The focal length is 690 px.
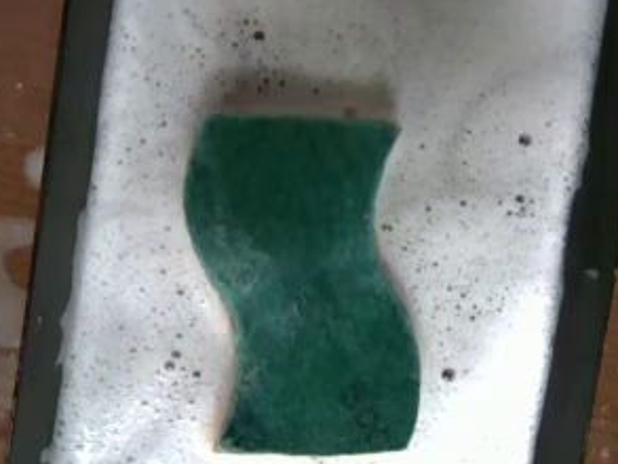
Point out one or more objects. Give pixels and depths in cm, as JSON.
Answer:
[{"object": "small rectangular tray", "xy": [595, 317], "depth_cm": 24.7}]

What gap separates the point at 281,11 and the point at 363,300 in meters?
0.105

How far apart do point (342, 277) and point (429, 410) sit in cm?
6.3

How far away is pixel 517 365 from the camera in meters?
0.251

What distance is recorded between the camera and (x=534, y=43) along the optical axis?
0.253 m

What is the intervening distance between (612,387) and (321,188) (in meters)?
0.148

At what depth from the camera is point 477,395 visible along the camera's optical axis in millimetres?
250

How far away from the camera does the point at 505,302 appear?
0.251m

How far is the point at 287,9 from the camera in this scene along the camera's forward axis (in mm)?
246

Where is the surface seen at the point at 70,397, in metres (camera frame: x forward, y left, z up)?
(0.239, 0.081, -0.057)

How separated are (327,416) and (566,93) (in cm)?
14.8

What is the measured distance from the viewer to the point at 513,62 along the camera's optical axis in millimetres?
252

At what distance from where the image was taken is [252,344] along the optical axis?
22.9 centimetres

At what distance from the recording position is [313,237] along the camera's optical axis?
0.229 meters

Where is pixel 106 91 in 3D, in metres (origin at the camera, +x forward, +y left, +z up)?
(0.240, 0.067, 0.046)
